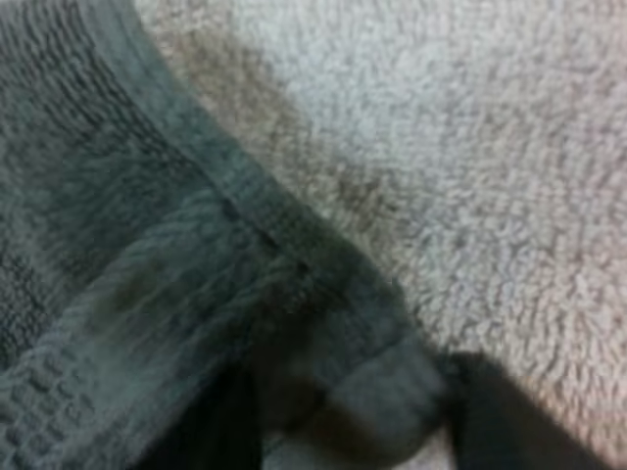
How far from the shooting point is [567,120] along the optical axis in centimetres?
9.9

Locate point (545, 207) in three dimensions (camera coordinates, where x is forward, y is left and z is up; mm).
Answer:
(105, -39, 6)

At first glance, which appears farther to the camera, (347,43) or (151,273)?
(151,273)

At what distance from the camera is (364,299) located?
0.12 metres

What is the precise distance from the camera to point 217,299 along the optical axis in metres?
0.13

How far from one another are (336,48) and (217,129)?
3.1 centimetres

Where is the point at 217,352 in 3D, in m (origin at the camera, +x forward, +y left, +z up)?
(0.127, 0.022, -0.023)

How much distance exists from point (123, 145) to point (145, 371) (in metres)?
0.05

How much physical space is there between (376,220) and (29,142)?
0.07 meters

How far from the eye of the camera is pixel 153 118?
121 millimetres

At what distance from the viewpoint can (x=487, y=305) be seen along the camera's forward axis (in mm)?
113

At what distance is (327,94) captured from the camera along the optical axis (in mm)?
107

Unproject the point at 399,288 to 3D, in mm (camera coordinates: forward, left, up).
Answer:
(121, -16, -9)

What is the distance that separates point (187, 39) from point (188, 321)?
0.06 m

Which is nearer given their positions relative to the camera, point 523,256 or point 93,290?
point 523,256

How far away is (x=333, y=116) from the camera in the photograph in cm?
10.8

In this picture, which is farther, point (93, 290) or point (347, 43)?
point (93, 290)

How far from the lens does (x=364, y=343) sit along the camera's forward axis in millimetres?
117

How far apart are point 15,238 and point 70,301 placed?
0.059 feet

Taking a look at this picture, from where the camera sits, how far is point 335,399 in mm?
117

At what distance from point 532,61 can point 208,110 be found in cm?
6.1
